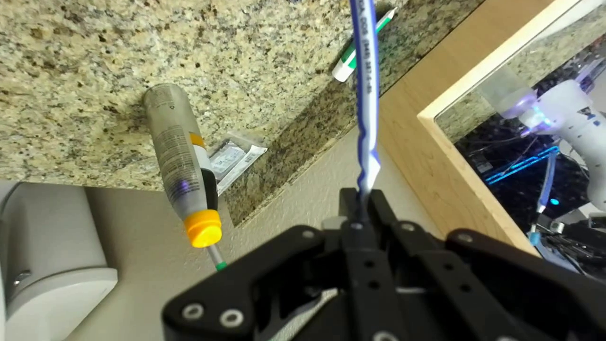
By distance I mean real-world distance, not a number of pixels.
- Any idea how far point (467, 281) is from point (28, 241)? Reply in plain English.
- The Euclidean distance from point (467, 281) to point (28, 241) measures 0.941 metres.
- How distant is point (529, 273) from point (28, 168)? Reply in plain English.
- Measured point to point, point (28, 168) and point (529, 273) are 0.507 metres apart.
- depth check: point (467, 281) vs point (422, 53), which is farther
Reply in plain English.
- Between point (422, 53) and point (467, 281), the one that lies farther from the camera is point (422, 53).
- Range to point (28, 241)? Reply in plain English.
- Point (28, 241) is at a depth of 0.764 metres.
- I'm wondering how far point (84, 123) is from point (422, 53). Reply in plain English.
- The estimated distance from point (84, 123) to point (422, 53) is 0.402 metres.
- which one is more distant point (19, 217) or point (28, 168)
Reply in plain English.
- Of point (19, 217) and point (28, 168), the one farther from the camera is point (19, 217).
